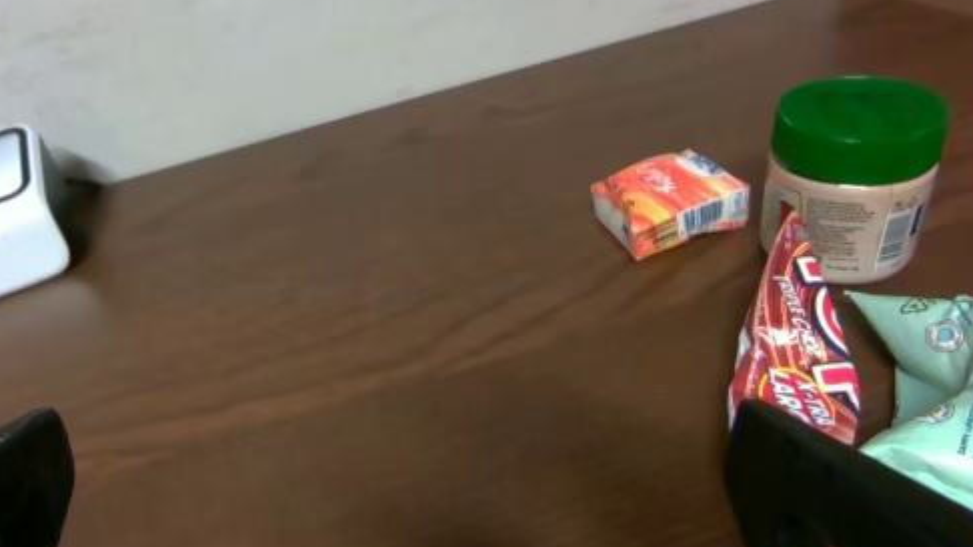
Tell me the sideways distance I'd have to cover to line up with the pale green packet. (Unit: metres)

0.185 right

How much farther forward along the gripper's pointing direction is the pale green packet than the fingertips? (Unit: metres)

0.091

